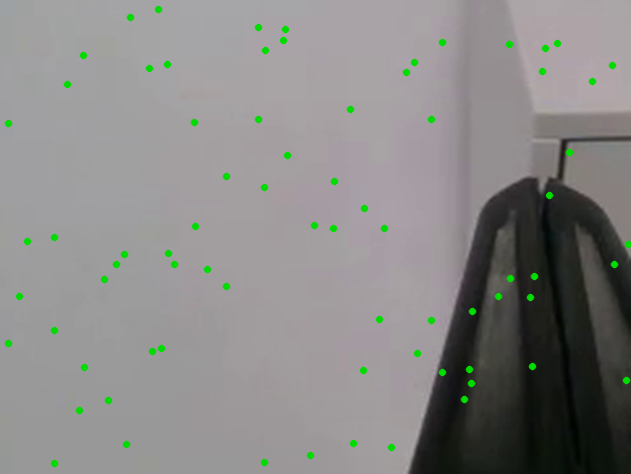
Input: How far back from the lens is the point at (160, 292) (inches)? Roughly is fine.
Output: 25
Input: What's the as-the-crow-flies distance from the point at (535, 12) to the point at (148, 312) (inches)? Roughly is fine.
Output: 18
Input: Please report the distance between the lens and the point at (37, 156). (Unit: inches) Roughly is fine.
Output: 23
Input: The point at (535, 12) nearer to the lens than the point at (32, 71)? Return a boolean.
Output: True
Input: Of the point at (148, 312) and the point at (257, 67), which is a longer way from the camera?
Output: point at (148, 312)
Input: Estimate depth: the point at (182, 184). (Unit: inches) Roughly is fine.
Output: 23
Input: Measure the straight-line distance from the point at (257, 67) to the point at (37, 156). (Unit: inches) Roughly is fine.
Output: 6
